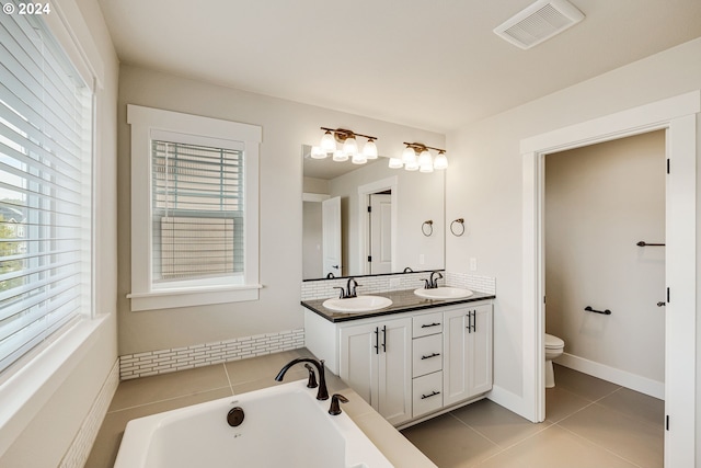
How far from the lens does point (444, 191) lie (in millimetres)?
3150

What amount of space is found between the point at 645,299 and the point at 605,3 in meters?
2.61

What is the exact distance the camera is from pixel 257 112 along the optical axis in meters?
2.25

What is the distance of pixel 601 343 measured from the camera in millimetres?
3111

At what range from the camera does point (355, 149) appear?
8.23 ft

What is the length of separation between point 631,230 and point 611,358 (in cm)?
122

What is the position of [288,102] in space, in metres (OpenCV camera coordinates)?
(-0.46, -0.97, 2.36)

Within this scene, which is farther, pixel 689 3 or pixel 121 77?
pixel 121 77

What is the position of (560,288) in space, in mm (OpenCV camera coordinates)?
(2259, 590, 3445)

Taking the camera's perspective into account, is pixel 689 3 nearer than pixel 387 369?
Yes

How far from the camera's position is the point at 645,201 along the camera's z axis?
9.34 ft

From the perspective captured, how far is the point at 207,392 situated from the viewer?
1.71m

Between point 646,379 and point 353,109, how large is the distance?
3446mm

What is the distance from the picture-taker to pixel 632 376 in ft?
9.48

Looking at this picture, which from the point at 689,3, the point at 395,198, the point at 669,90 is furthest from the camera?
the point at 395,198

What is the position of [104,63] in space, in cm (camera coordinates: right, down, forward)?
(-115, -80, 149)

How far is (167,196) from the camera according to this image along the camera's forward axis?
199 cm

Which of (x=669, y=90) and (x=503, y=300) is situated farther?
(x=503, y=300)

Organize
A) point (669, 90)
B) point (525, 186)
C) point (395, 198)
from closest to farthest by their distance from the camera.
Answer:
point (669, 90) < point (525, 186) < point (395, 198)

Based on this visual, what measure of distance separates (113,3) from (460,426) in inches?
127

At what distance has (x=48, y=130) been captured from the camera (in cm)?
98

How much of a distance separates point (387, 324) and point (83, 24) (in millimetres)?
2074

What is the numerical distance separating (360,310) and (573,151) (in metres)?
2.92
